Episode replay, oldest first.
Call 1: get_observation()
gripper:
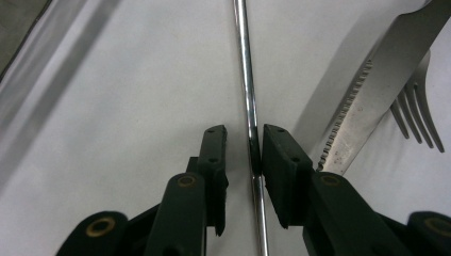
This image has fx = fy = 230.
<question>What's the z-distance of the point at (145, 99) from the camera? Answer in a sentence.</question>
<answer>By my estimate, the point at (145, 99) is 10.9 centimeters from the camera.</answer>
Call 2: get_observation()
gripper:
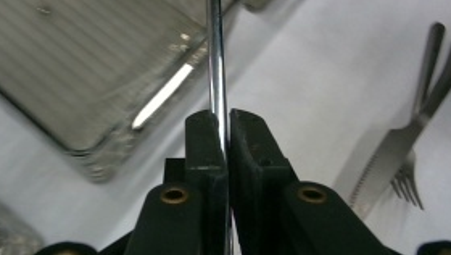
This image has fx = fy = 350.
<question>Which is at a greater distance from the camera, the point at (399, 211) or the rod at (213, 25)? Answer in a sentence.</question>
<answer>From the camera's viewpoint, the farther of the point at (399, 211) and the rod at (213, 25) is the point at (399, 211).</answer>
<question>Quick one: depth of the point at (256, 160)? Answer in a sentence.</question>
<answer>The camera's distance to the point at (256, 160) comes out to 7.6 centimeters.</answer>
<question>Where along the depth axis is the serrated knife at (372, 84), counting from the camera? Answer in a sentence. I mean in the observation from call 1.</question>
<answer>The estimated depth of the serrated knife at (372, 84) from the camera is 9.8 centimeters.</answer>
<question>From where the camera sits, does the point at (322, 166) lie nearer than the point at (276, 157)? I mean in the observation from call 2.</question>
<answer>no</answer>
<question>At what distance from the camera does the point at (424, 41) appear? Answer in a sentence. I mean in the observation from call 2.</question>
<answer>Along the camera's viewing axis, the point at (424, 41) is 32.9 centimeters out.</answer>
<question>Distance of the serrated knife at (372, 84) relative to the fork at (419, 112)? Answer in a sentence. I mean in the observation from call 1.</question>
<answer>Going straight from the fork at (419, 112) to the serrated knife at (372, 84) covers 4.3 centimeters.</answer>
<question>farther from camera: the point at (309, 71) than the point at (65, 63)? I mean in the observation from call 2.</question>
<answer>yes</answer>
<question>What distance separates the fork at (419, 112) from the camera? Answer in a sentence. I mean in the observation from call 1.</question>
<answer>The image puts the fork at (419, 112) at a depth of 11.7 centimeters.</answer>
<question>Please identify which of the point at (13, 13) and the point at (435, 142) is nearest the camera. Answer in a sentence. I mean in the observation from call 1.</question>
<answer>From the camera's viewpoint, the closer of the point at (13, 13) and the point at (435, 142) is the point at (13, 13).</answer>
